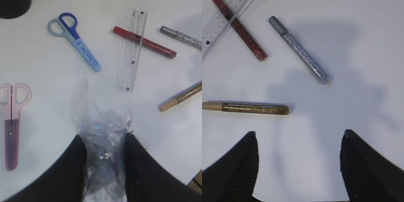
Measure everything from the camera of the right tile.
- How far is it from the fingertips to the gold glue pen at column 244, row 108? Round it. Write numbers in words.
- nineteen centimetres
